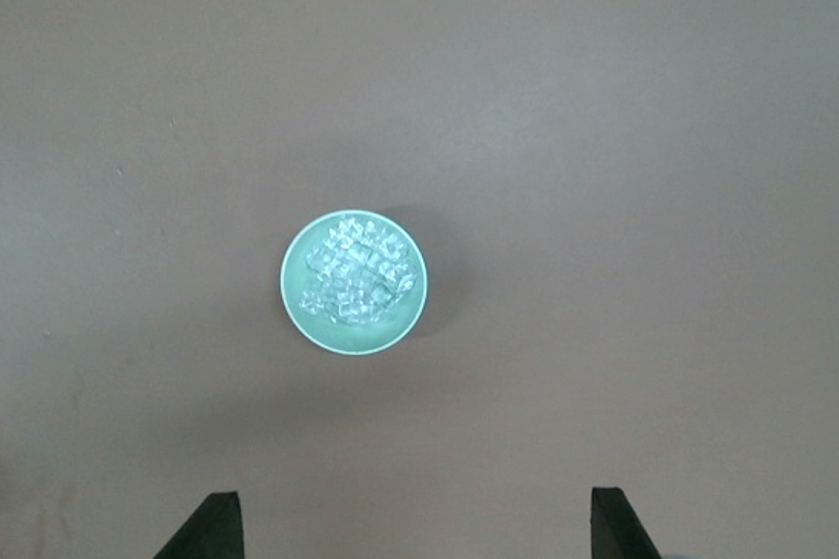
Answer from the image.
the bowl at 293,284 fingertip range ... 42 centimetres
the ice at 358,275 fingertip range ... 42 centimetres
